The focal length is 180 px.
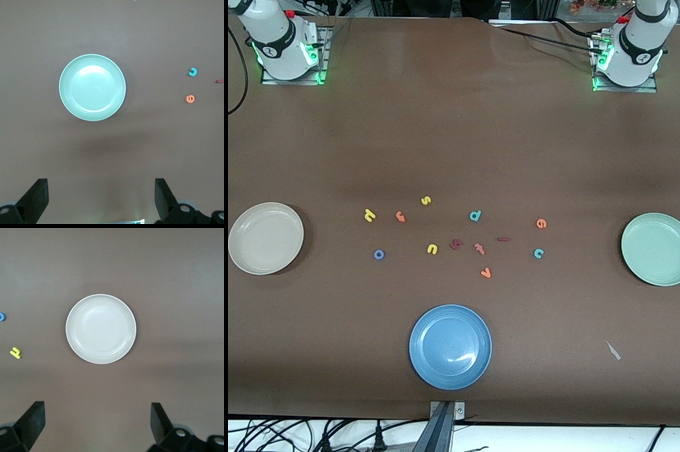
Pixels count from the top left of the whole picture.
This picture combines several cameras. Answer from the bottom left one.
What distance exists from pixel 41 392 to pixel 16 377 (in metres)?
0.093

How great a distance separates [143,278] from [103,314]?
15.1cm

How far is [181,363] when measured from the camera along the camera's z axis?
552mm

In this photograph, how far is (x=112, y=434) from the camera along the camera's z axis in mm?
604

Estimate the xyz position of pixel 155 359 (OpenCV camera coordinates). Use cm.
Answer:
(13.4, 6.0, 55.1)

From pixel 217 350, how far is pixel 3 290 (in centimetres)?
65.7

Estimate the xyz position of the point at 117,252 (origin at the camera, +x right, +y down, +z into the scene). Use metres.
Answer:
(0.016, -0.239, 0.492)

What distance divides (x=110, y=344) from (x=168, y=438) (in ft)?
1.446

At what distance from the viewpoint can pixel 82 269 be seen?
50.1 centimetres

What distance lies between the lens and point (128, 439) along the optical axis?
60.7 centimetres

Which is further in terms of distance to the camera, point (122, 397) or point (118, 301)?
point (122, 397)

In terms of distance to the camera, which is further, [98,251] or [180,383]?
[180,383]

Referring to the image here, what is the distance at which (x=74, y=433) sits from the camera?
60.4 centimetres

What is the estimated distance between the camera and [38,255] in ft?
1.618

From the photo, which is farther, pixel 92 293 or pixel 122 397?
pixel 122 397

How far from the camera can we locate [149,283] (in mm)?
507

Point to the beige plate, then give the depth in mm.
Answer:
(101,328), 528 mm

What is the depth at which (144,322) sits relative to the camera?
52.9cm
